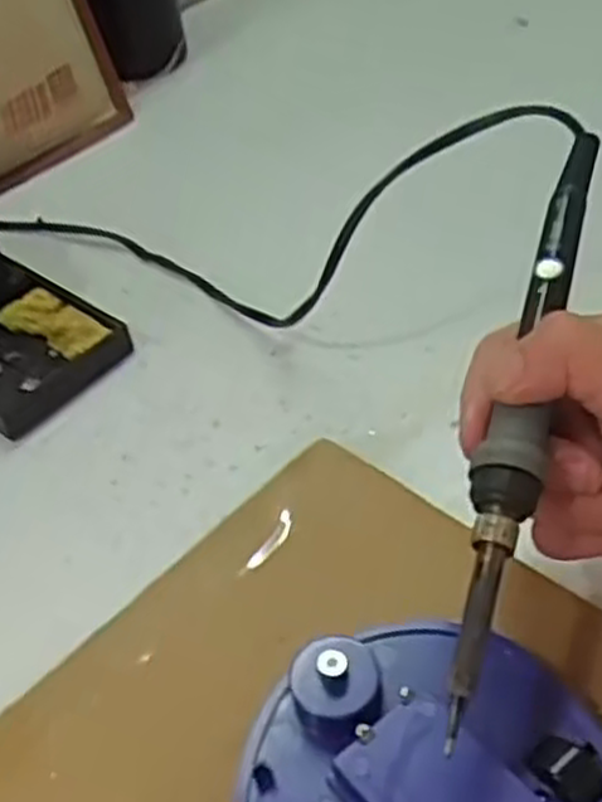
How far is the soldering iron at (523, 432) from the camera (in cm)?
29.4
